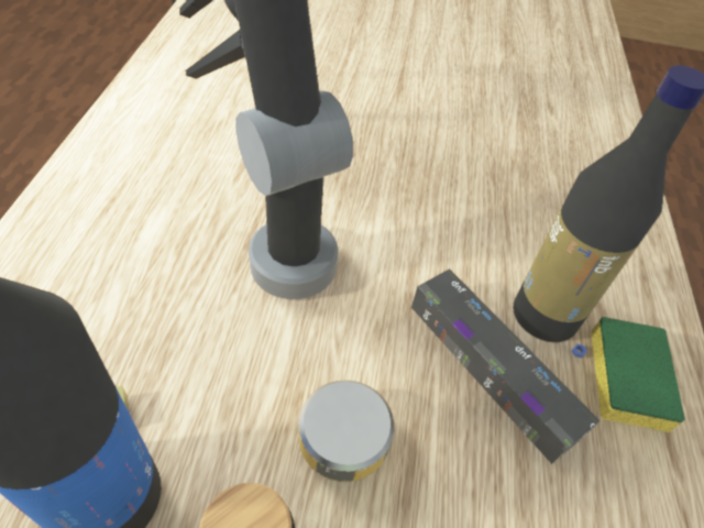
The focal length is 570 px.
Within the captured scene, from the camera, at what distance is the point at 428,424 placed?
0.54m

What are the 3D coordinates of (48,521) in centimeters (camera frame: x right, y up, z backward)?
(-20.1, -17.1, -37.9)

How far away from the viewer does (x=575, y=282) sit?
534mm

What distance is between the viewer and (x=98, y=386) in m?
0.33

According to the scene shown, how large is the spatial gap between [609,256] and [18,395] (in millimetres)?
456

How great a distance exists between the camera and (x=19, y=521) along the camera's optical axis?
1.507 feet

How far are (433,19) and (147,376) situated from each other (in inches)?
32.86

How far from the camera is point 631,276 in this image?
2.237 ft

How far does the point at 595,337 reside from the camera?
60.7cm

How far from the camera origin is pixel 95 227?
66.3 cm

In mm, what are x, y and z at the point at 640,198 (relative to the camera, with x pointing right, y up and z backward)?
(236, 53, -458)

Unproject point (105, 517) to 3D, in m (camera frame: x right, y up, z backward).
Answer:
(-0.173, -0.178, -0.401)

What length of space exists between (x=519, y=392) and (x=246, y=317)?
28.5cm

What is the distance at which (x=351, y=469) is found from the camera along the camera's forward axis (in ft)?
1.56

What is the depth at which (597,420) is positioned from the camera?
1.676ft

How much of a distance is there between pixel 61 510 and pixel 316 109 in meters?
0.35

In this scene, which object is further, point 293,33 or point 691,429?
point 691,429

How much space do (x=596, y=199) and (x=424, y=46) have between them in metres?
0.61

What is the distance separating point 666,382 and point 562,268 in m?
0.16
